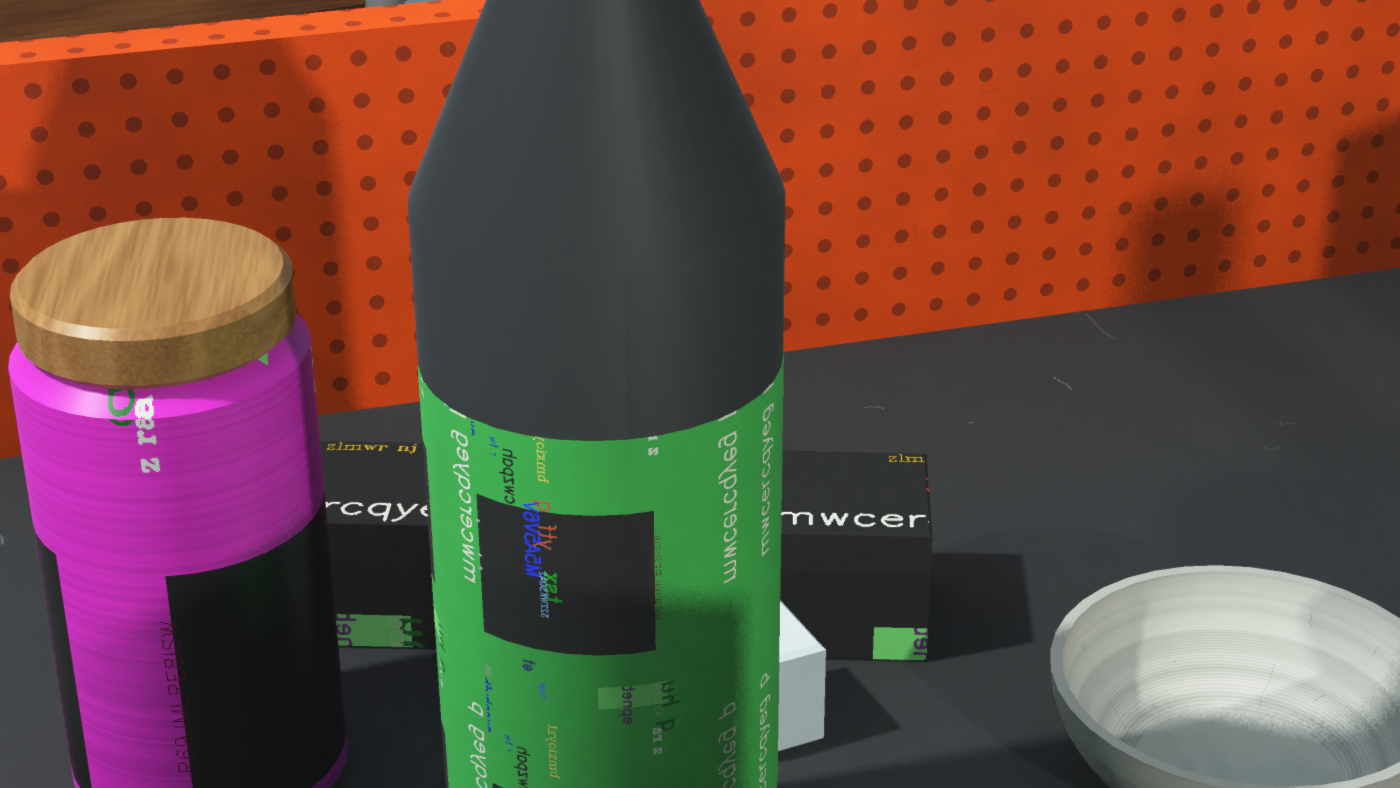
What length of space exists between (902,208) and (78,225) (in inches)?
10.71

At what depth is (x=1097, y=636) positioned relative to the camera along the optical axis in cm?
62.7

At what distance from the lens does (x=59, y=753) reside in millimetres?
626

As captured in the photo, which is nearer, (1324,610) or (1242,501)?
(1324,610)

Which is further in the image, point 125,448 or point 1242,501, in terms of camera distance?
point 1242,501

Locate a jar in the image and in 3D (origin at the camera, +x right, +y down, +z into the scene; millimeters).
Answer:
[179, 507], at (-117, 26, 539)

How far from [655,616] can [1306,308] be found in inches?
17.30

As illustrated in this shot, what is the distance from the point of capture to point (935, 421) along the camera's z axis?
2.568 ft

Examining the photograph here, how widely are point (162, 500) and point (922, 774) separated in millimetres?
208

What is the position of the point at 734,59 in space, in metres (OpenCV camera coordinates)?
(0.011, -0.108, 0.771)

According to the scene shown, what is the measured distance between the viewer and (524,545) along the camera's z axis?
480 millimetres

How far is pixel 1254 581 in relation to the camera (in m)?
0.637

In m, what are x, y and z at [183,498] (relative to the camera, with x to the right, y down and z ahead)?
(-0.116, 0.024, 0.539)

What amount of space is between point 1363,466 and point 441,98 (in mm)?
313

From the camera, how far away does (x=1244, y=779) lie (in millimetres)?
607

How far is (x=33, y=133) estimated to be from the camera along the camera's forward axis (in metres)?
0.718

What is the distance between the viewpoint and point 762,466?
491 mm

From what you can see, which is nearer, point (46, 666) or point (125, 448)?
point (125, 448)
